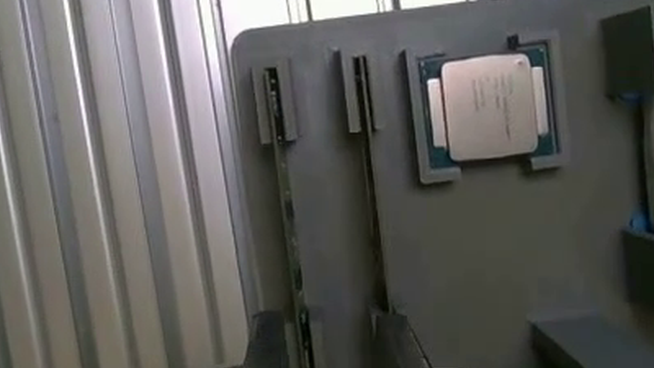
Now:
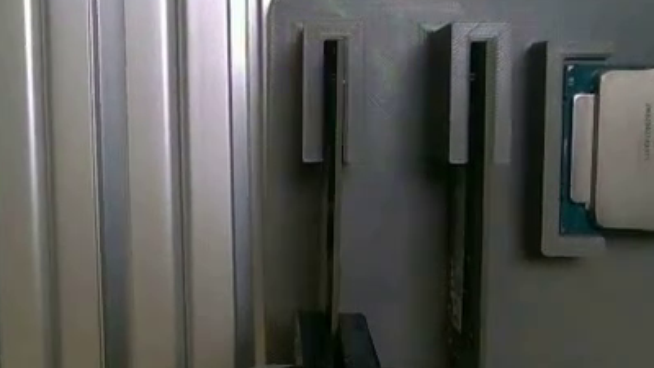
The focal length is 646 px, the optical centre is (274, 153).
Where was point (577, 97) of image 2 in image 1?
[429, 81]
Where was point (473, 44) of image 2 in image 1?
[355, 59]
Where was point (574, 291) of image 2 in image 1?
[451, 205]
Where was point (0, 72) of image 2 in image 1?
[65, 114]
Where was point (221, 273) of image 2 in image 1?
[224, 224]
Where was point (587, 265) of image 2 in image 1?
[457, 187]
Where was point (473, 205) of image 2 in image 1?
[369, 156]
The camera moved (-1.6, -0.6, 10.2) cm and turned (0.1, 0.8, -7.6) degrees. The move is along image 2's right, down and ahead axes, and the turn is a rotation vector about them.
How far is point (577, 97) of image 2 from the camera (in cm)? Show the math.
Match in image 1: (429, 81)
Lens distortion: small
With the camera's turn undone = (429, 81) rotated by (-0.1, -0.8, 7.6) degrees = (428, 103)
Shift in x = 428 - 577 = -149 px
Pixels from centre = 428 - 274 = 154 px
Depth = (focal length * move right - pixels from centre * move ahead) / shift = (646 * (-1.6) - 154 * 10.2) / (-149) = (-1033.6 - 1570.8) / (-149) = -2604.4 / (-149) = 17.5 cm
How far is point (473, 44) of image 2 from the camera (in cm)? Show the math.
Match in image 1: (355, 59)
Lens distortion: small
With the camera's turn undone = (355, 59) rotated by (-0.1, -0.8, 7.6) degrees = (357, 71)
Shift in x = 357 - 473 = -116 px
Pixels from centre = 357 - 274 = 83 px
Depth = (focal length * move right - pixels from centre * move ahead) / shift = (646 * (-1.6) - 83 * 10.2) / (-116) = (-1033.6 - 846.6) / (-116) = -1880.2 / (-116) = 16.2 cm
